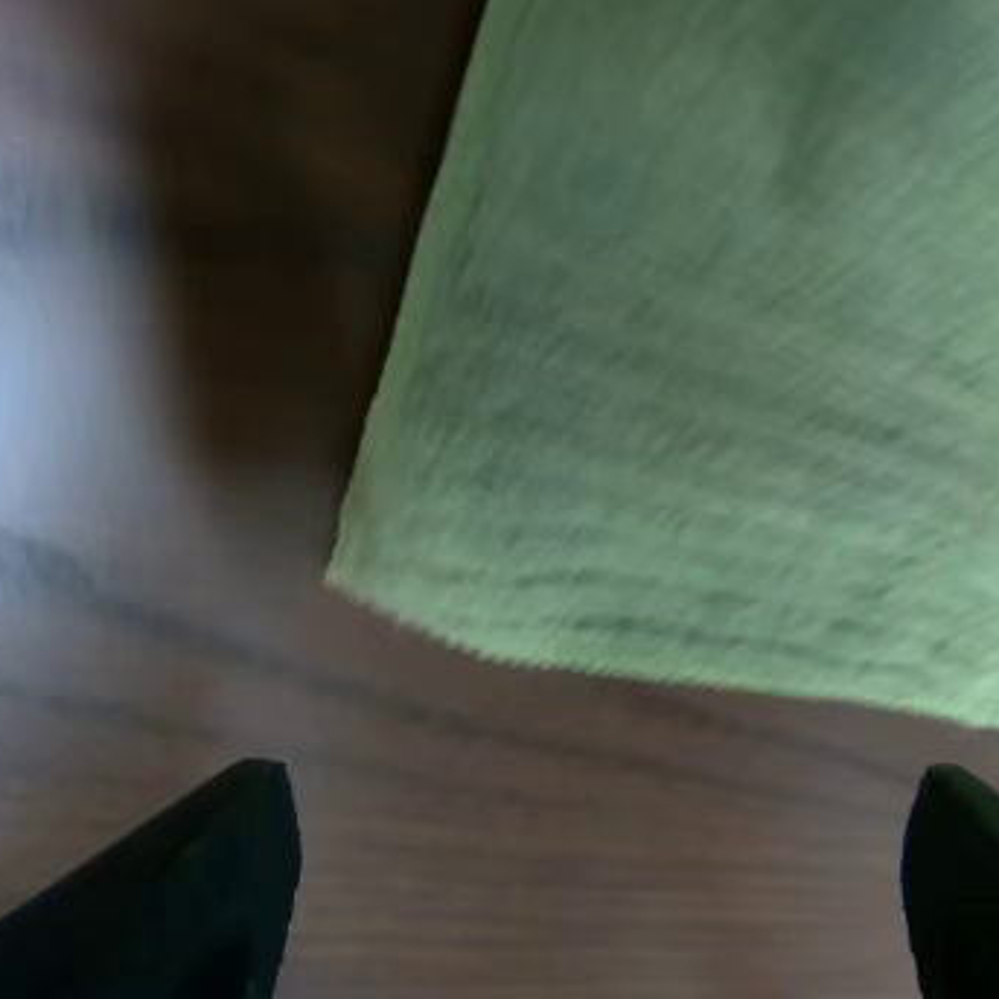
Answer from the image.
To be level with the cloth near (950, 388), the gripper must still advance 8.6 centimetres.
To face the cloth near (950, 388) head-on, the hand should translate 6.4 centimetres right and 1.3 centimetres up.
